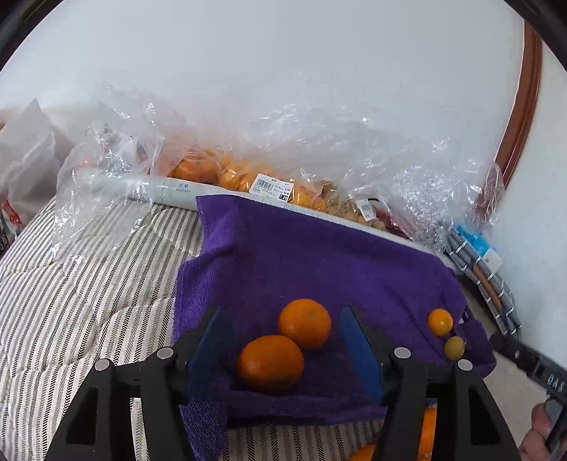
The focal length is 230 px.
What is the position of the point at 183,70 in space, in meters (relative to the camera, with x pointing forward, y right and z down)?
(0.296, -0.168, -0.276)

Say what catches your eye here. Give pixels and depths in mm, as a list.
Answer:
- purple towel [306,258]: 257 mm
- tangerine [270,364]: 113 mm

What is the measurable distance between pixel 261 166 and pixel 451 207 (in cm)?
32.7

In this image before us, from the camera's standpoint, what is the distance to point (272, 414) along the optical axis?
0.092 m

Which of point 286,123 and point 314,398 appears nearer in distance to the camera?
point 314,398

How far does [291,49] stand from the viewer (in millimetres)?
304

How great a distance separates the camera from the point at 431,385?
5.5 cm

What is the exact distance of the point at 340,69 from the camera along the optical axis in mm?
331

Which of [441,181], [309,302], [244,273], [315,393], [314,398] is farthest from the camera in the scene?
[441,181]

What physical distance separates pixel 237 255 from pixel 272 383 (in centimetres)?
11.0

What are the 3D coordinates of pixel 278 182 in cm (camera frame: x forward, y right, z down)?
(33.7, -0.8, -7.1)

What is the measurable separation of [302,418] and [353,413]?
36 mm

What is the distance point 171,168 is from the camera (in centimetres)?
25.3

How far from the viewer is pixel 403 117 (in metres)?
0.382

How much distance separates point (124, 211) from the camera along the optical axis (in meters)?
0.229

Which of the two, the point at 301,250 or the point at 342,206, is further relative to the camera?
the point at 342,206

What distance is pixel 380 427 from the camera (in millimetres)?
118

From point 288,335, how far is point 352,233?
17.4cm
